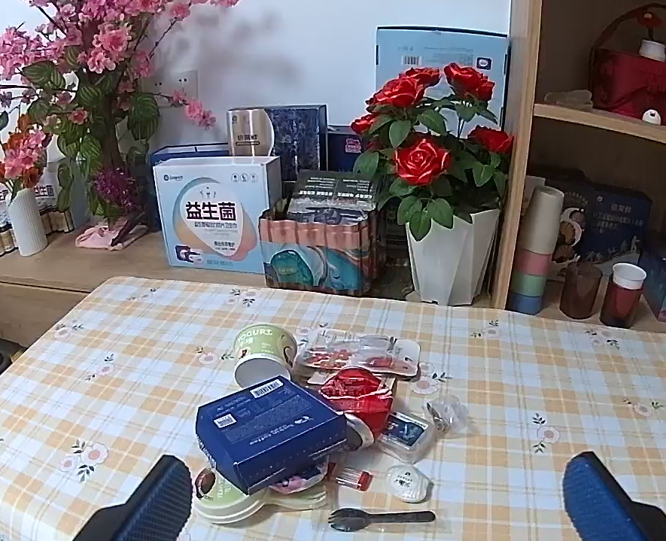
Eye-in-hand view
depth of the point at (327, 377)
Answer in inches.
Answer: ~24.1 inches.
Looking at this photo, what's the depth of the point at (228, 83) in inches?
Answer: ~44.1 inches.
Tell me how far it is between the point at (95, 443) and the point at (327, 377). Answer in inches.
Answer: ~12.8 inches.
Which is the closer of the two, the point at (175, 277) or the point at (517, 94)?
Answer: The point at (517, 94).
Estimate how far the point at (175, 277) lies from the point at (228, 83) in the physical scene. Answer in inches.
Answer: ~20.4 inches.
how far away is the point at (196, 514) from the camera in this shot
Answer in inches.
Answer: ~16.5 inches.
